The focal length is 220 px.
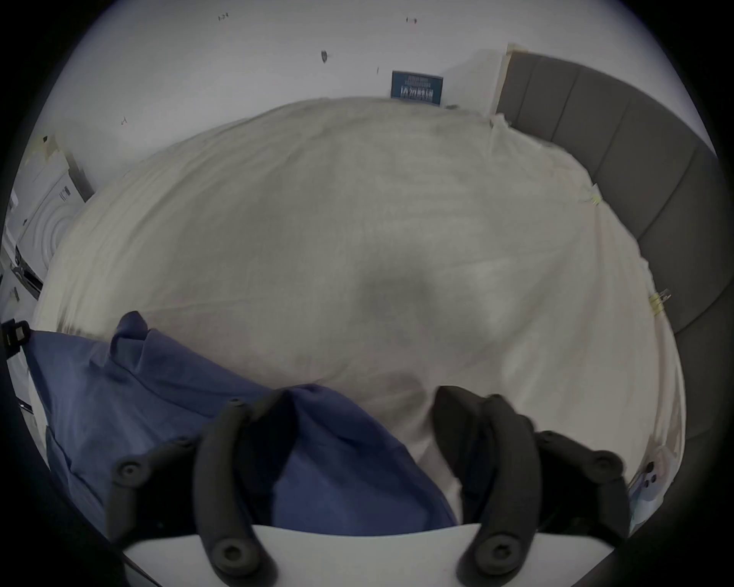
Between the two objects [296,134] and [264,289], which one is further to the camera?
[296,134]

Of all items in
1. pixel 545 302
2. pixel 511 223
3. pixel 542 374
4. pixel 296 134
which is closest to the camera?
pixel 542 374

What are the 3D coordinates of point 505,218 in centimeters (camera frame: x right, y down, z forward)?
(13.4, -7.3, 17.5)

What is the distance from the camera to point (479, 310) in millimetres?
130

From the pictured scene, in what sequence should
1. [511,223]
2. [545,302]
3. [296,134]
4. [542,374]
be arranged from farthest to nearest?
1. [296,134]
2. [511,223]
3. [545,302]
4. [542,374]

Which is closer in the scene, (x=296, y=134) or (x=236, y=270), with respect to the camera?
(x=236, y=270)

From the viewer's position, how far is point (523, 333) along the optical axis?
119 millimetres

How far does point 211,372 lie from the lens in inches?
4.60

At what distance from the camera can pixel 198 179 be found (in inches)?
9.31

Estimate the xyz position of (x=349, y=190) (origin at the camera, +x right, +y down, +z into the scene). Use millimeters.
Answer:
(-17, -102, 197)

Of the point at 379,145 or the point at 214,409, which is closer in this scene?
the point at 214,409

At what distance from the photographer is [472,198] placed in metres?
0.190

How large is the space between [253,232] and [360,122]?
311 millimetres

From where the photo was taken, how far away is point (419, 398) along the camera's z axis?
0.107m

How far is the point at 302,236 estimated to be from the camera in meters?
0.166

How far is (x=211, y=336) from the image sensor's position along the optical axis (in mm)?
125

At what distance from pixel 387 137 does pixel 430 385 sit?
32.9 cm

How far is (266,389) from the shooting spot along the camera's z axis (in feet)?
0.367

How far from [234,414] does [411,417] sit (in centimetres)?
8.6

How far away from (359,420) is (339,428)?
0.014 metres

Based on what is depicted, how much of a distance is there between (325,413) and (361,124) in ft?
1.399

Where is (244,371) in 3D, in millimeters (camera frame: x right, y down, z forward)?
(-76, 48, 115)

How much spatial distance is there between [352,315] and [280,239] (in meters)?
0.091
